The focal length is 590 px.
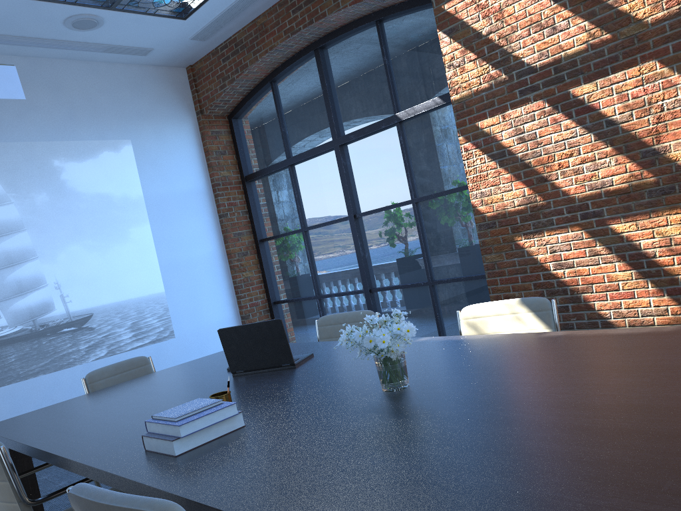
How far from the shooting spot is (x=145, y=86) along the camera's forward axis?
7.02 meters

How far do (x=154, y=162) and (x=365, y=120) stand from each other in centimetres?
262

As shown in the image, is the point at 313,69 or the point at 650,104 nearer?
the point at 650,104

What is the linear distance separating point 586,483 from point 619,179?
3320 millimetres

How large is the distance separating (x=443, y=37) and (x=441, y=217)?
64.9 inches

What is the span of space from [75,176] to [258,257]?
240 cm

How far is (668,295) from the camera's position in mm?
3929

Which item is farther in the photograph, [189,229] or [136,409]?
[189,229]

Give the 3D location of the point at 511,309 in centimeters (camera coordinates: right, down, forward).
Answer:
(92, 16, 317)

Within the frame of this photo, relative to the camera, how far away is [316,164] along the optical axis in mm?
6769

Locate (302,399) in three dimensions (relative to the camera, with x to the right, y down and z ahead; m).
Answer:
(-0.15, 0.49, 2.41)

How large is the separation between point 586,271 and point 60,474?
454 centimetres

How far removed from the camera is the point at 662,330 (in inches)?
90.8

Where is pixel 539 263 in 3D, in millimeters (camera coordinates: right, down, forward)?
(1528, -122, 4537)

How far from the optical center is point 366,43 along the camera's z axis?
5.93 metres

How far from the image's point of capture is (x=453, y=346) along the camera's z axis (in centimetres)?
282

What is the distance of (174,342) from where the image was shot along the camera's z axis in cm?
692

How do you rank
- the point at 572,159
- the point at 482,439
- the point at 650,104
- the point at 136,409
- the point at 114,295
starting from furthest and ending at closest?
the point at 114,295
the point at 572,159
the point at 650,104
the point at 136,409
the point at 482,439

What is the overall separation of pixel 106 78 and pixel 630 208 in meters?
5.65

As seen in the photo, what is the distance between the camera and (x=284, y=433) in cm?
199

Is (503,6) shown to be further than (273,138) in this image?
No

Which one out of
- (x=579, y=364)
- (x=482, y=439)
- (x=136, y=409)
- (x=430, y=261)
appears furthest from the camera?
(x=430, y=261)

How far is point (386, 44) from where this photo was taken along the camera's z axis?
5770 mm
